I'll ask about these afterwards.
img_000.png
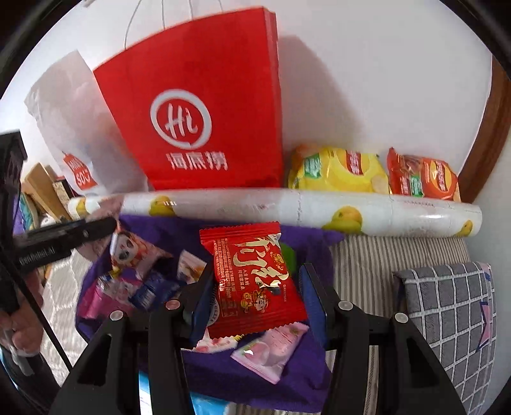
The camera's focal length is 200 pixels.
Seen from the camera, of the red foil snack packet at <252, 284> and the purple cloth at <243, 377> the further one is the purple cloth.
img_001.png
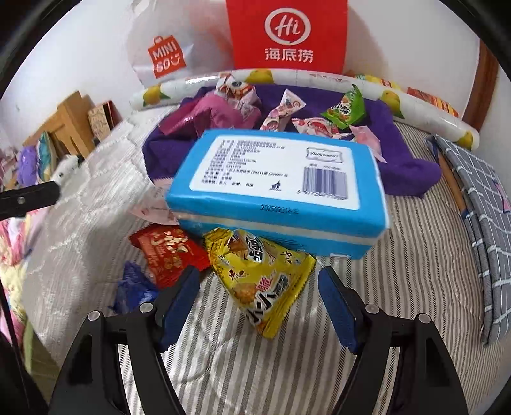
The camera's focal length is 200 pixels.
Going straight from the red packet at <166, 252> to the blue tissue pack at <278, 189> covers 9.6 cm.
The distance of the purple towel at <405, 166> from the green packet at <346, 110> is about 13.1 cm.
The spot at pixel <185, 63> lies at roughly 29.5 cm from the camera.
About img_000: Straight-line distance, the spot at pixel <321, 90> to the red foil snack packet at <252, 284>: 30.1 cm.
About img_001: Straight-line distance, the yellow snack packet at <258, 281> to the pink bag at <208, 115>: 19.3 cm.
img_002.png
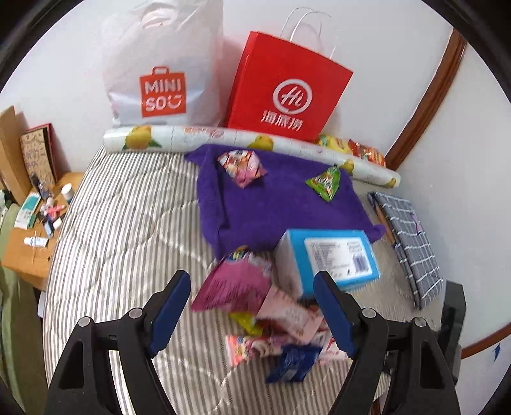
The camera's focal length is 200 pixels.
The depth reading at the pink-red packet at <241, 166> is 32.3 cm.
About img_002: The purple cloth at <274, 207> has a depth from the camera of 34.7 cm.
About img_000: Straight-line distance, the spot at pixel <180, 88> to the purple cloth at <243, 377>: 30.8 cm.
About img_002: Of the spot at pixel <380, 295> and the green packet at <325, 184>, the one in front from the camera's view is the spot at pixel <380, 295>.
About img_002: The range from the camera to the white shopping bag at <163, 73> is 23.9 cm.
